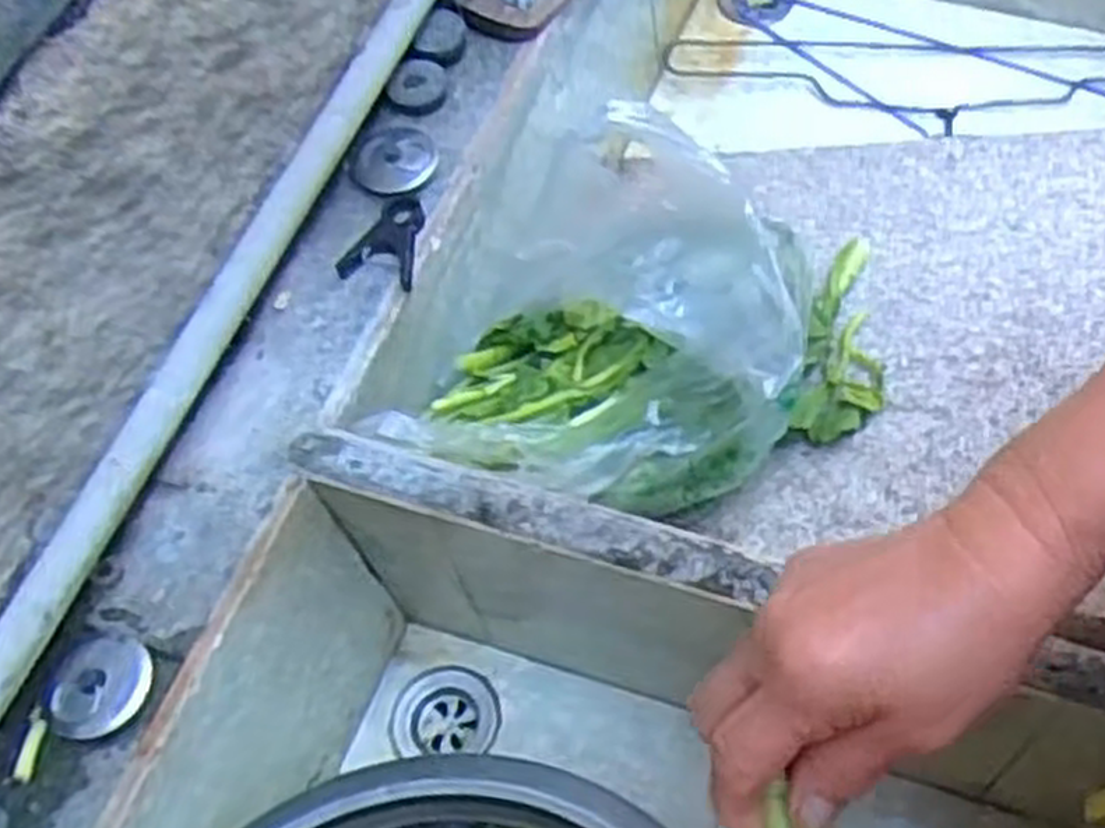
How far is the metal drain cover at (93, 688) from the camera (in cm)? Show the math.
Endpoints: (49, 688), (151, 688)
Physical size ~ 4.4 cm
Size in the image = 151 - 49 = 102 px
Focal length ~ 1110 px
Distance = focal length * physical size / size in the image = 1110 * 4.4 / 102 = 47.9 cm
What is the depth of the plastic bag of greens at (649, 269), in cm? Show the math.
Endpoints: (649, 105), (439, 458)
Physical size ~ 21.6 cm
Size in the image = sqrt((649 - 439)**2 + (458 - 105)**2) = 411 px
Distance = focal length * physical size / size in the image = 1110 * 21.6 / 411 = 58.3 cm
